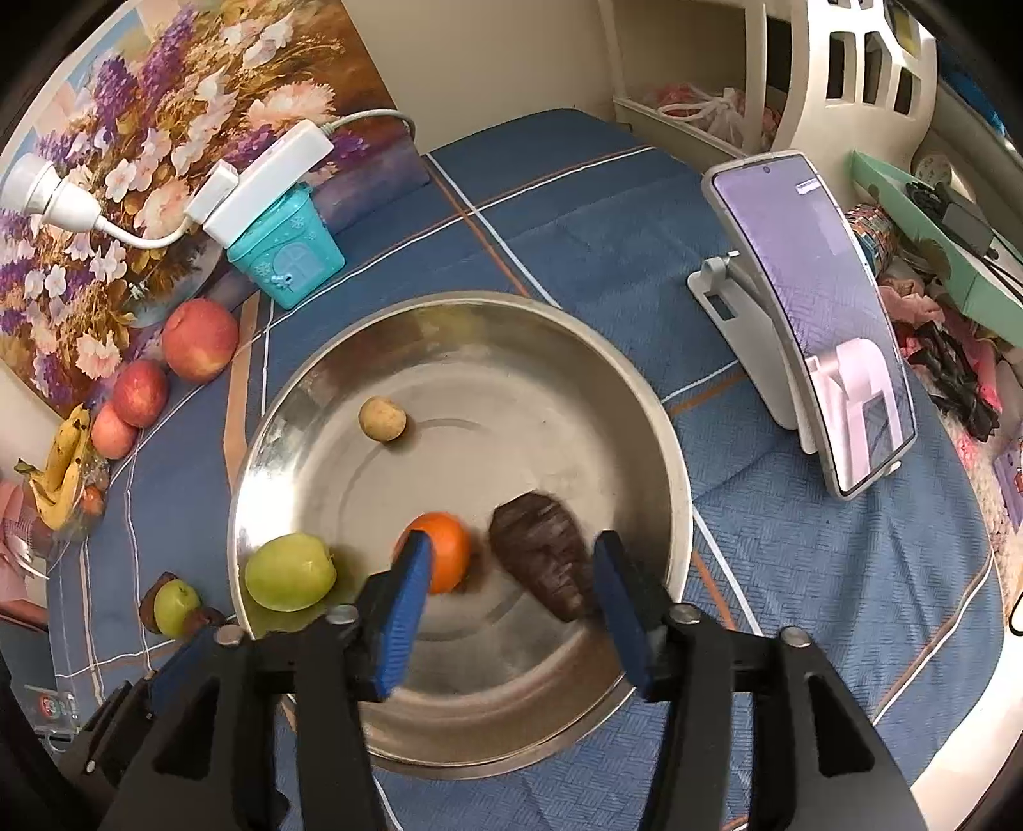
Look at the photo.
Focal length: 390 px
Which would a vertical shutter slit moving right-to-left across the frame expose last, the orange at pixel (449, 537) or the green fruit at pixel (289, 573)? the green fruit
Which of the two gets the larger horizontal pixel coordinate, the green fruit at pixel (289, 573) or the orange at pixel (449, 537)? the orange
